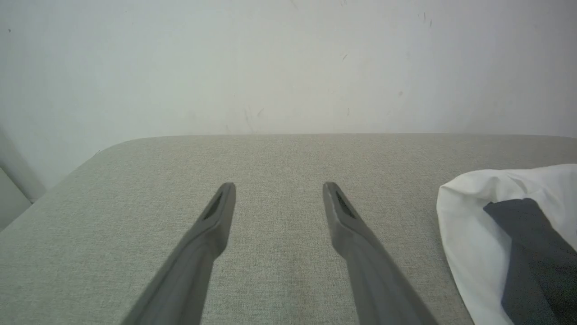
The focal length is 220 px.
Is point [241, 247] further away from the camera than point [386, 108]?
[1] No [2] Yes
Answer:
1
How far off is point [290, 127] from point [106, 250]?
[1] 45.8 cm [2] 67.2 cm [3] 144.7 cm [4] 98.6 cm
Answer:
1
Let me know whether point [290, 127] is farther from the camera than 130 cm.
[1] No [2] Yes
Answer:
1
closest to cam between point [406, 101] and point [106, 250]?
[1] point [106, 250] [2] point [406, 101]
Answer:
1
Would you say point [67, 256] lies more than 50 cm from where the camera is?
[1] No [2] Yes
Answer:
1
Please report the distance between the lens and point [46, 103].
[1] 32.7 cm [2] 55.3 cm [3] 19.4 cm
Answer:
2
